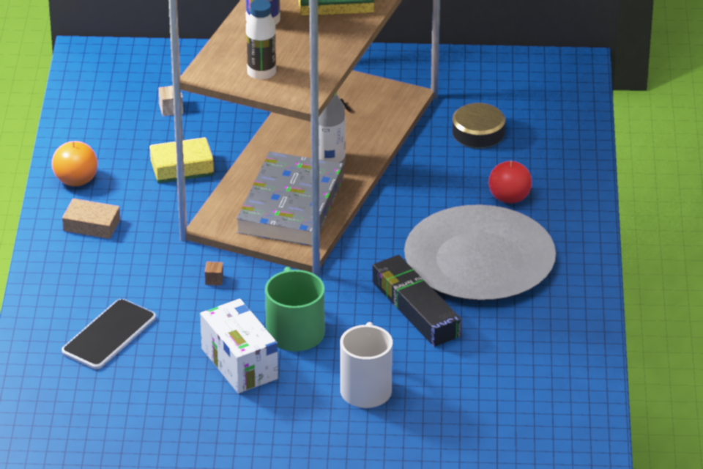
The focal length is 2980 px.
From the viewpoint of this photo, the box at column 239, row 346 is 4.30 m away.
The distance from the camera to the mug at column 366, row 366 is 4.25 m.
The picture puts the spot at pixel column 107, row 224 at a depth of 4.59 m.
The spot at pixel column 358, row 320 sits 4.45 m from the camera.
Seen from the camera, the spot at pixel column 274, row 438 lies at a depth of 4.25 m.
